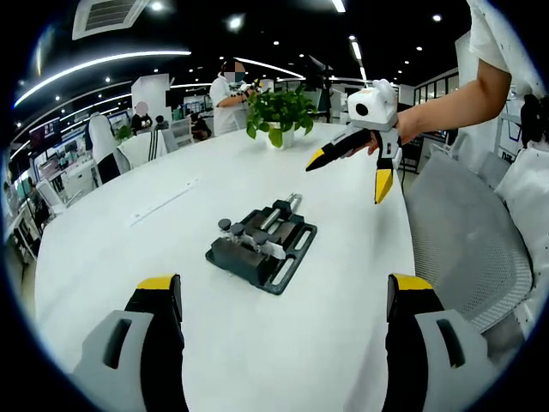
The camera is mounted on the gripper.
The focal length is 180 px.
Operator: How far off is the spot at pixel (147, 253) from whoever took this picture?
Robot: about 27.2 centimetres
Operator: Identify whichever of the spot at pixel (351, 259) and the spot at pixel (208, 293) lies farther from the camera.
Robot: the spot at pixel (351, 259)
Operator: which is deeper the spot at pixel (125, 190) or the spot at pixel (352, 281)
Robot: the spot at pixel (125, 190)
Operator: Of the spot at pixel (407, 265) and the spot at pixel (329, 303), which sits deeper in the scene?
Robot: the spot at pixel (407, 265)
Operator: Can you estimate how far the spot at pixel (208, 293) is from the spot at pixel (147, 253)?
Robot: about 16.6 centimetres
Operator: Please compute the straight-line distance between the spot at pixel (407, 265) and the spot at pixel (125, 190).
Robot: about 90.3 centimetres
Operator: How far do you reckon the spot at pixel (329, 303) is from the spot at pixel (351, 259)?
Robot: about 9.2 centimetres
